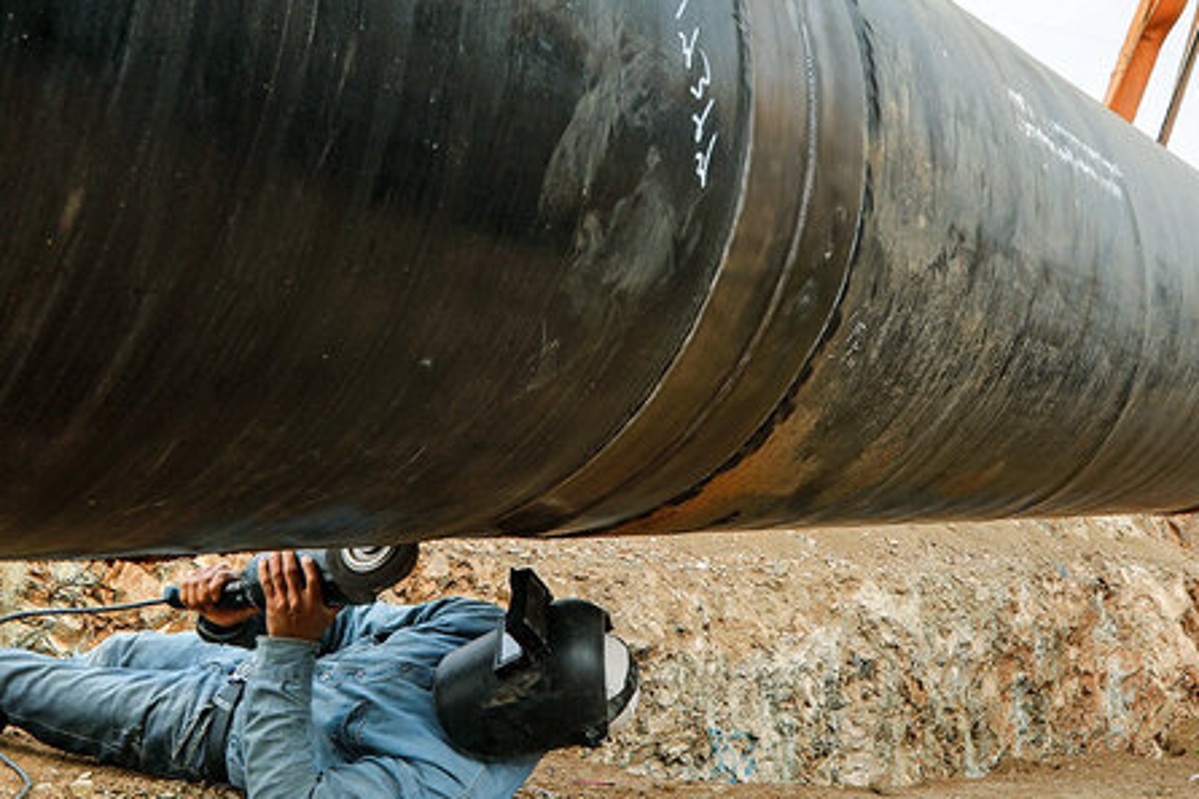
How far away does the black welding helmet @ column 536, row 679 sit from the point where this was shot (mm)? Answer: Roughly 2694 millimeters.
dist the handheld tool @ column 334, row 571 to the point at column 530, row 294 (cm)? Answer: Roughly 128.3 centimeters.
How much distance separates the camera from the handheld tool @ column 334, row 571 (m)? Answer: Roughly 2.457 meters.
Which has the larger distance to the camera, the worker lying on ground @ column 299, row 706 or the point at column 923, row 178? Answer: The worker lying on ground @ column 299, row 706.
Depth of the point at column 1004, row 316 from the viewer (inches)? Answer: Roughly 60.7 inches.
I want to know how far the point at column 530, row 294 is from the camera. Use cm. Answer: Roughly 125.8 centimeters.
